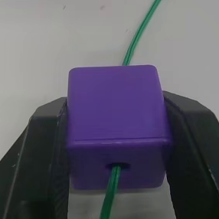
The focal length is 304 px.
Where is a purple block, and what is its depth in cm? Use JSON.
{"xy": [117, 124], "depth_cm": 8.2}
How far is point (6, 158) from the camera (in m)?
0.070
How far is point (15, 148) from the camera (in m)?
0.073
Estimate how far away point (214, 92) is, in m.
0.119
